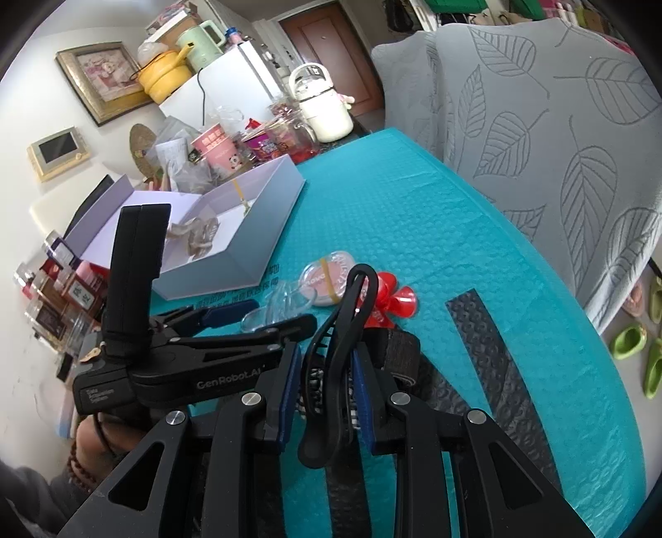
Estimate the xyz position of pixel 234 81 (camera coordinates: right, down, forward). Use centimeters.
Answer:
(-38.2, -84.3, 77.1)

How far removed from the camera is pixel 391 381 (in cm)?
8.8

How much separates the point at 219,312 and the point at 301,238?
13.1cm

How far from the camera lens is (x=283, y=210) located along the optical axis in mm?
336

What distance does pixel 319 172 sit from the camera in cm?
39.8

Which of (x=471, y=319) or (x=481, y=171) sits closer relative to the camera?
(x=471, y=319)

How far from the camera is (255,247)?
0.916ft

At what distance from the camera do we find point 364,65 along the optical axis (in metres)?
2.699

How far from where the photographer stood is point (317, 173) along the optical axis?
396 millimetres

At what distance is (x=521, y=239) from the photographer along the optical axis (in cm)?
15.2

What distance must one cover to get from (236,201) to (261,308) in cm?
30.8

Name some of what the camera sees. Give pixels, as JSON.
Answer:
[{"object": "checked cloth", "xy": [315, 385]}, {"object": "black band", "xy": [397, 352]}]

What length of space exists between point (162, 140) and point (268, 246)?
63.2cm

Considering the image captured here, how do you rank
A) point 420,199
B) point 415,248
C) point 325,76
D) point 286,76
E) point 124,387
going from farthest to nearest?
1. point 286,76
2. point 325,76
3. point 420,199
4. point 415,248
5. point 124,387

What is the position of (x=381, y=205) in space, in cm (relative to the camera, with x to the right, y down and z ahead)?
(6.1, -8.5, 26.7)

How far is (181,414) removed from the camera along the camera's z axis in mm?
63

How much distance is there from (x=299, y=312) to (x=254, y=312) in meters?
0.048

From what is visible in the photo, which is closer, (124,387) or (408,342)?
(124,387)
